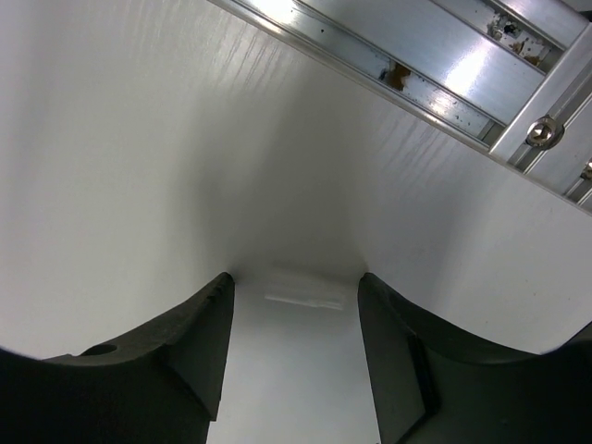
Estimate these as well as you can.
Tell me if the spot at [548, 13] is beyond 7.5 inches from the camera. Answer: no
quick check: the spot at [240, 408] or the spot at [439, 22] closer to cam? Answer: The nearer one is the spot at [439, 22].
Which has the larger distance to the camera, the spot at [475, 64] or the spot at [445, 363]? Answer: The spot at [475, 64] is the farther one.
